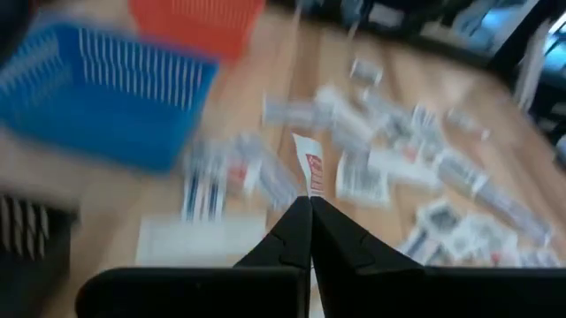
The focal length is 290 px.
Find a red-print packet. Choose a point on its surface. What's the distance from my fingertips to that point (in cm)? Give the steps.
Where the fingertips would meet: at (311, 211), depth: about 11.0 cm
Red-print packet: at (309, 148), depth: about 30.0 cm
Forward = object depth - fingertip depth = 30.0 - 11.0 = 19.0 cm
Right of the fingertips: about 1.6 cm
Down from the fingertips: about -3.3 cm
Straight-line distance = sqrt(forward^2 + right^2 + down^2) = sqrt(19.0^2 + 1.6^2 + (-3.3)^2) = 19.4 cm
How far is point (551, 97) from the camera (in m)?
0.57
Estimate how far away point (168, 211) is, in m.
0.22
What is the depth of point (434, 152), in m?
0.35
